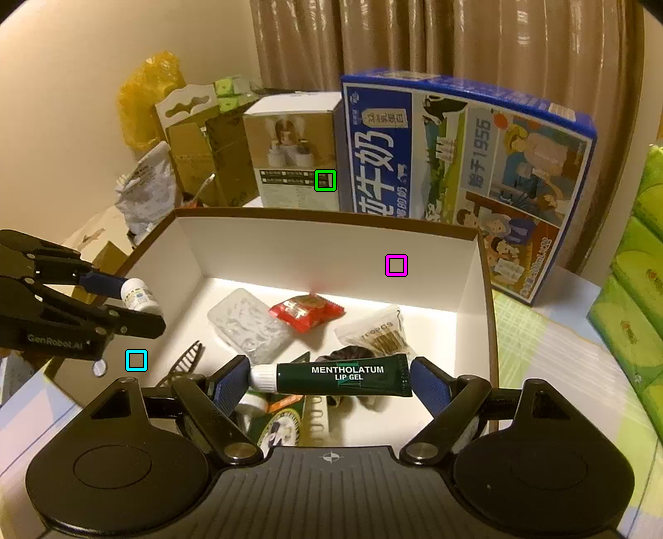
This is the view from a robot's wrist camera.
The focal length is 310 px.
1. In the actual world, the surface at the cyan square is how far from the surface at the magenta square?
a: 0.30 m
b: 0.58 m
a
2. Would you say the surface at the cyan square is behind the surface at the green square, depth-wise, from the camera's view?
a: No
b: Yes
a
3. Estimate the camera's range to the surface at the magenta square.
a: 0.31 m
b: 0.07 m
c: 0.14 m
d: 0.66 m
a
